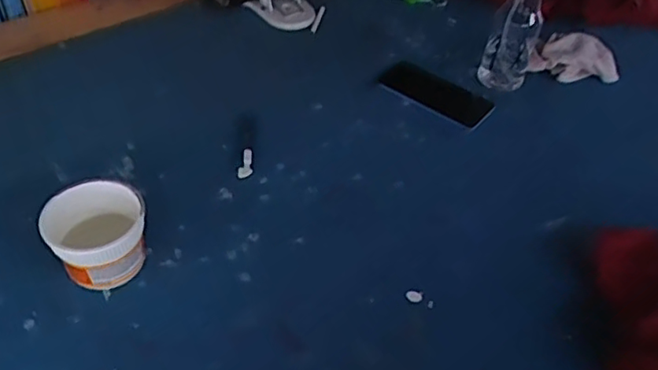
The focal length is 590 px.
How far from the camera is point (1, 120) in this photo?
0.751m

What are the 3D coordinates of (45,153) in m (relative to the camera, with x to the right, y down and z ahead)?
(-0.350, -0.038, 0.728)

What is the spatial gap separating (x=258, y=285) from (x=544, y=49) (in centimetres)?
59.4

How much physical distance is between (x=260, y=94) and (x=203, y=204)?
225 mm

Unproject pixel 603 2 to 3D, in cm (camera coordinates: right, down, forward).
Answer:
(51.2, -34.0, 110.1)

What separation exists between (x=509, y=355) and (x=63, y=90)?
665 millimetres

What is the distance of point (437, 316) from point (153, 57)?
0.584 m

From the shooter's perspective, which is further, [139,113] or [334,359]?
[139,113]

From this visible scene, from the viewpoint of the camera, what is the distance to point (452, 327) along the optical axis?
0.593 metres

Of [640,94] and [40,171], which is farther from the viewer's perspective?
[640,94]

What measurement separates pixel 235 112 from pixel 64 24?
401 mm

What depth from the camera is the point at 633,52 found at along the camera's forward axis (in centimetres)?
91.6

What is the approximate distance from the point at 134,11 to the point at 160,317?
64.4 cm

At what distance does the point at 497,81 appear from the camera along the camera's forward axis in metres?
0.907

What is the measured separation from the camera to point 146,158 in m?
0.735

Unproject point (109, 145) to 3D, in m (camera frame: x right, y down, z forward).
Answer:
(-0.281, -0.051, 0.753)

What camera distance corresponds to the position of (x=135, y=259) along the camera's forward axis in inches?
23.44

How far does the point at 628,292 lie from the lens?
61.4 cm

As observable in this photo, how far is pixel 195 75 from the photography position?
0.875 meters

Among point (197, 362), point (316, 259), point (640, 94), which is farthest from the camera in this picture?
point (640, 94)

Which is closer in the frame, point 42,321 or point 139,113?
point 42,321

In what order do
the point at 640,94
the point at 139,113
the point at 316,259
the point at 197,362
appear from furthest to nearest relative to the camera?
the point at 640,94
the point at 139,113
the point at 316,259
the point at 197,362

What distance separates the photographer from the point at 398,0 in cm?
105.2
